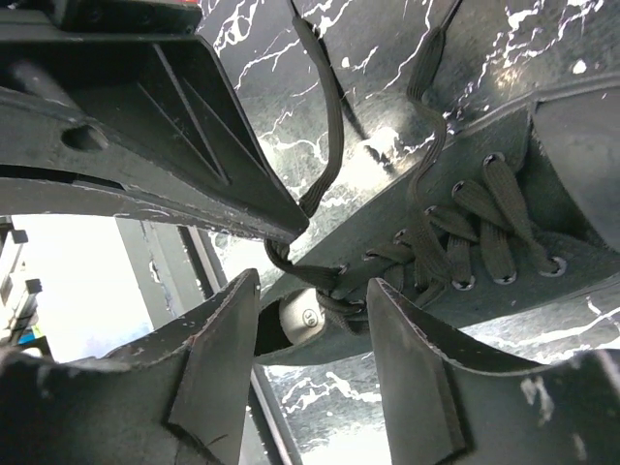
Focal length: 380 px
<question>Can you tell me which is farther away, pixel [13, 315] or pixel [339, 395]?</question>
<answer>pixel [13, 315]</answer>
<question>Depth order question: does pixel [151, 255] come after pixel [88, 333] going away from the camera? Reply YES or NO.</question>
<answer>NO</answer>
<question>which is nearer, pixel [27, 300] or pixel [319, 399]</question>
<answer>pixel [319, 399]</answer>
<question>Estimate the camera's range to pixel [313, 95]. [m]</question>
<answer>0.257 m</answer>
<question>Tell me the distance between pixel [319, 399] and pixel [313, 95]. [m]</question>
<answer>0.224 m</answer>
